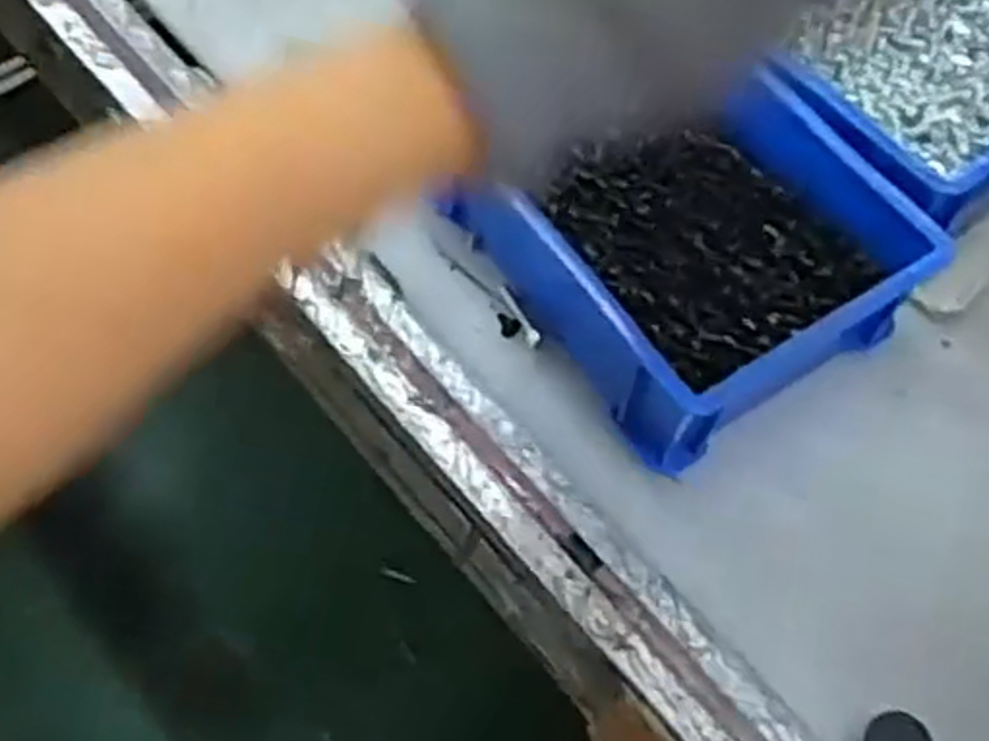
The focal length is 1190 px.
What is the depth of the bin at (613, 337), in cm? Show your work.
Endpoints: (564, 351), (840, 137)
Actual span ≈ 15.4 cm
Apparent span = √((840 - 564)² + (351 - 137)²) = 349 px
Distance = focal length · actual span / apparent span = 1190 · 15.4 / 349 = 52.5 cm
